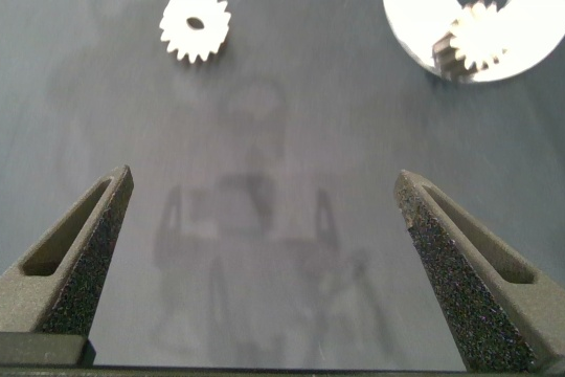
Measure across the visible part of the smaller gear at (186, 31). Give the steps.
Real span ≈ 4.2 cm
Edges: (163, 31), (227, 31)
Span in the image = 227 − 163 = 64 px
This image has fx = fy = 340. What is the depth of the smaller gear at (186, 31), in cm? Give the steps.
Depth = focal length × real span ÷ span in the image = 340 × 4.2 ÷ 64 = 22.3 cm
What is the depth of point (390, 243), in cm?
25.3
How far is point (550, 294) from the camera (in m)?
0.074
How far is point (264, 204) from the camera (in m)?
0.249
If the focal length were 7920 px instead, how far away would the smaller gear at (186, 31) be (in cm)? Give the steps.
Depth = focal length × real span ÷ span in the image = 7920 × 4.2 ÷ 64 = 519.8 cm
